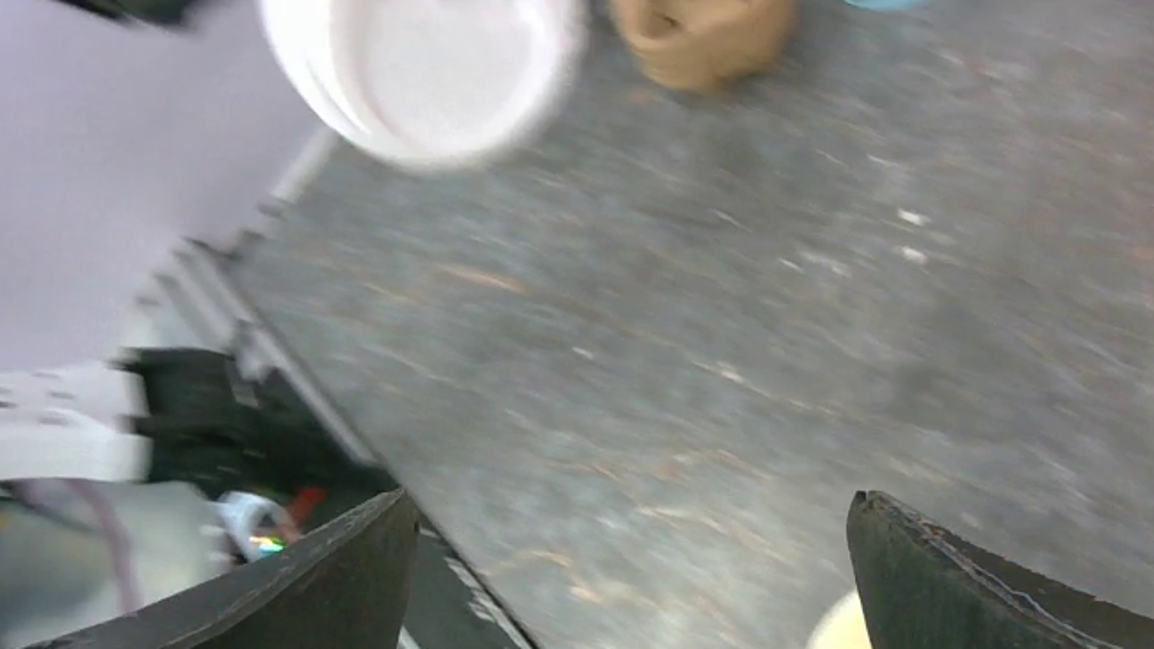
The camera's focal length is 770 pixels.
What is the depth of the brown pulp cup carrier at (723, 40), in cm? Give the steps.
Actual size ~ 10.0 cm
Edges: (626, 40), (785, 40)
Size in the image = 785 - 626 = 159 px
Depth = focal length * actual size / size in the image = 770 * 10.0 / 159 = 48.4 cm
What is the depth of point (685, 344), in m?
0.500
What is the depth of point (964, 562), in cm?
10.3
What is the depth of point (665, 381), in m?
0.499
